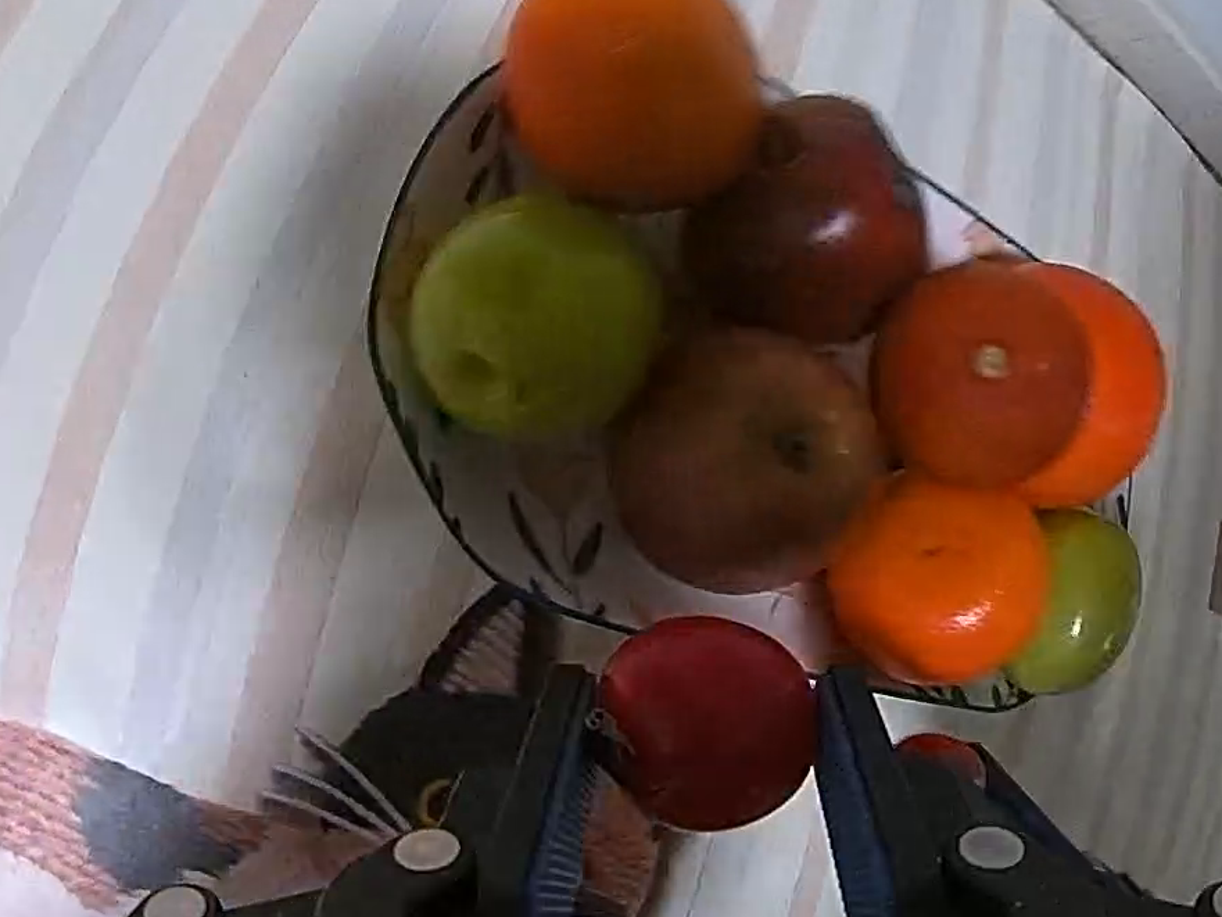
Sweeping a ruler's edge bottom-to-top across the picture, which object does it meet first, the dark red apple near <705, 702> or the green fruit near <536, 308>?
Answer: the dark red apple
With a gradient filter shading the lower part of the frame, which of the dark red apple or the green fruit near <536, 308> receives heavier shading?
Answer: the dark red apple
If a second camera were placed far out along the first camera's view direction, facing back at it, which object would it see as more distant, the dark red apple or the green fruit near <536, 308>?
Answer: the dark red apple
If you ran a tape measure from the lens to each object, which of the dark red apple or the green fruit near <536, 308> would give the smaller reading?
Answer: the dark red apple
